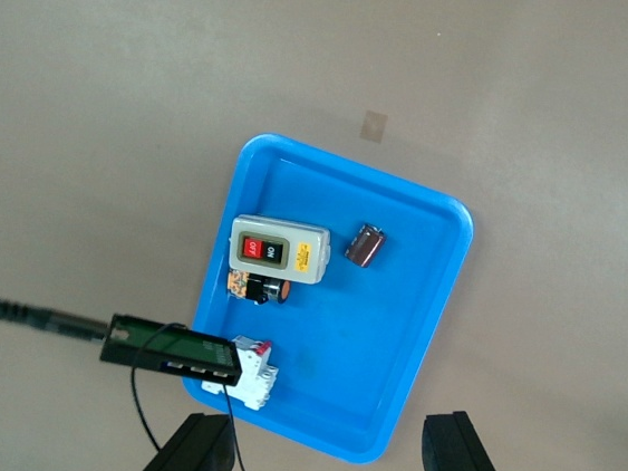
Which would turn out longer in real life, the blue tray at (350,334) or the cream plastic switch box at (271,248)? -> blue tray
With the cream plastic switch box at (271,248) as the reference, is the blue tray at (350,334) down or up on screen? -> down
